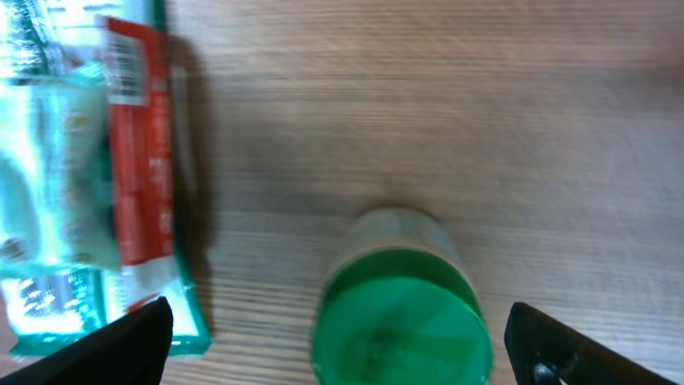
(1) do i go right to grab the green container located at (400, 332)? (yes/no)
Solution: yes
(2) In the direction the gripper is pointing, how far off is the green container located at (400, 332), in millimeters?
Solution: It's 17 millimeters.
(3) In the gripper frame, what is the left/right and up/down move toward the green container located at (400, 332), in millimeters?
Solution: It's 21 millimeters to the right and 22 millimeters down.
